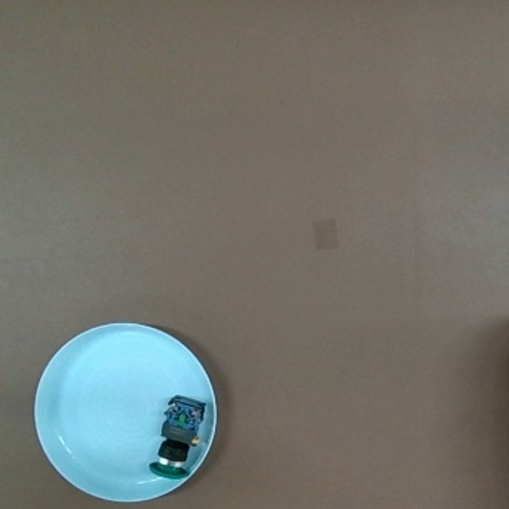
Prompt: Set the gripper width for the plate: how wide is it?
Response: Roughly 18.6 centimetres

